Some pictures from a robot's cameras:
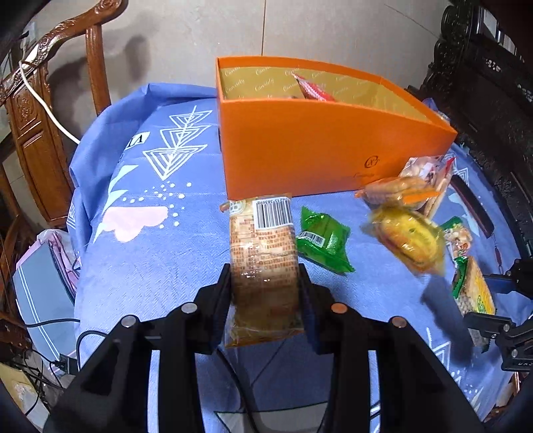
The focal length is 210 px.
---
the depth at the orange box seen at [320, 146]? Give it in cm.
17.3 cm

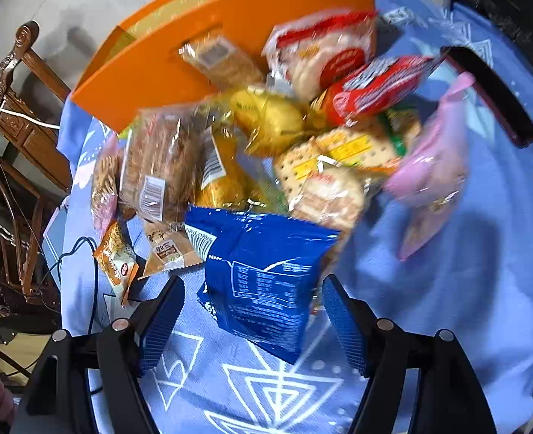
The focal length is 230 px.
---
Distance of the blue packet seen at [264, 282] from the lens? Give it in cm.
10.6 cm

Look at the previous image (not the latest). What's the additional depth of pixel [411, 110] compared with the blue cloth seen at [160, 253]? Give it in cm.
7.7 cm

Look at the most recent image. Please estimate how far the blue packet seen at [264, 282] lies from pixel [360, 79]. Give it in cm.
13.1 cm

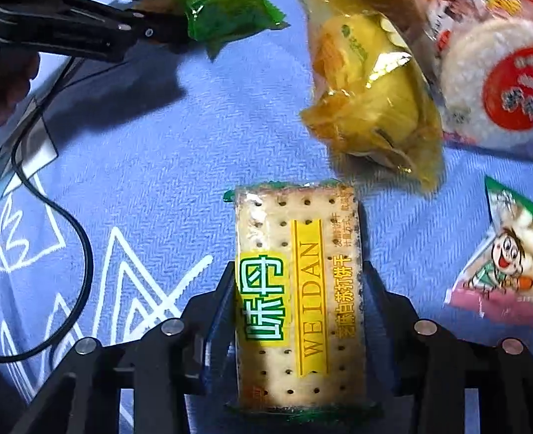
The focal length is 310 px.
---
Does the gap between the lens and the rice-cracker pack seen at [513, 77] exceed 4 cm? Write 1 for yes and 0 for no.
1

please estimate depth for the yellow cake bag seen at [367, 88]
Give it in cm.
10.4 cm

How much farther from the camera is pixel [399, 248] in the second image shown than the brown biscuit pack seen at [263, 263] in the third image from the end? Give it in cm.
3.6 cm

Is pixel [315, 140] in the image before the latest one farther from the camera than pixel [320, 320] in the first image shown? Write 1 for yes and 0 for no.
1

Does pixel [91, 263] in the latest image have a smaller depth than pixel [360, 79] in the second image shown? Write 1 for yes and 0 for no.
0

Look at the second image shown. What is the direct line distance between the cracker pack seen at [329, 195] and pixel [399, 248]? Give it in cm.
7.2 cm

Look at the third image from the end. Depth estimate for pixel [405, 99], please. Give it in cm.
26.2 cm

